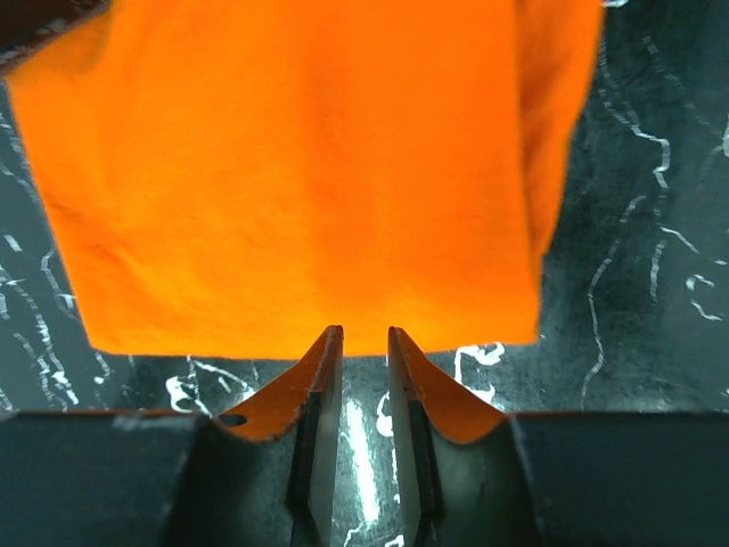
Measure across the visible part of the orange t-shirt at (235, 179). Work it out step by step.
Actual size ≈ 22.2 cm
Endpoints: (34, 179), (563, 179)
Size in the image = 563 - 34 = 529 px
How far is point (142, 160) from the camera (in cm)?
18.0
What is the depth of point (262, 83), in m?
0.160
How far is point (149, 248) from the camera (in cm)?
19.7
